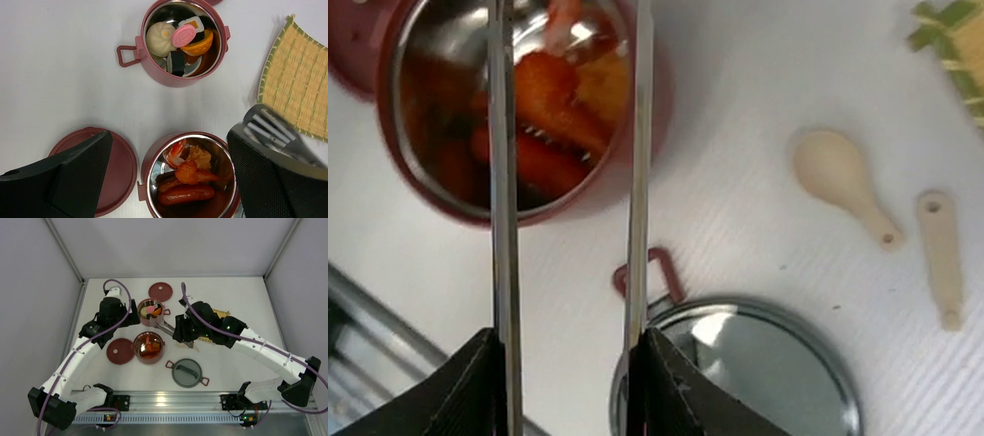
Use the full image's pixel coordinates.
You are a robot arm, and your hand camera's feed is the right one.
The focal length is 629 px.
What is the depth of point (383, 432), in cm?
8.3
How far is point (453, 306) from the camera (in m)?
0.435
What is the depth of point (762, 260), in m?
0.357
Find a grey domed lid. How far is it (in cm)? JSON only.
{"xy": [744, 380], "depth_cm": 35.7}
